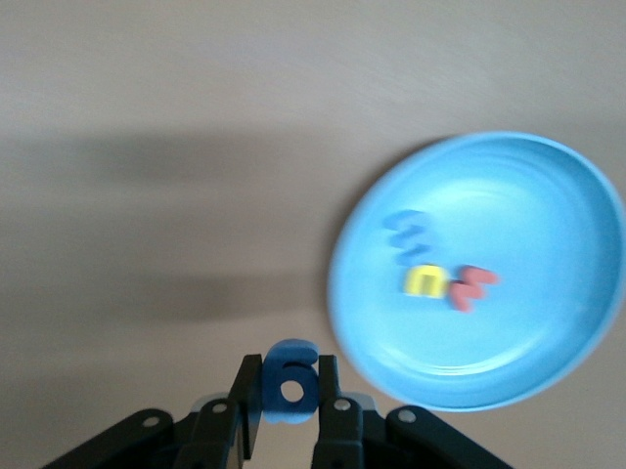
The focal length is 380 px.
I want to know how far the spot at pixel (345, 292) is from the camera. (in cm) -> Looks like 24.5 centimeters.
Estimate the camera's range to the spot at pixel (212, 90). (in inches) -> Looks like 8.9 inches.
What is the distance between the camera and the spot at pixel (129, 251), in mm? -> It's 248 millimeters away.
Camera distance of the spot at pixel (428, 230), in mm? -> I'd estimate 253 millimeters.
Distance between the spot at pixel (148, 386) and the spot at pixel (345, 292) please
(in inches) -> Just about 6.4 inches.
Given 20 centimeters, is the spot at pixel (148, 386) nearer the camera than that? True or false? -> false
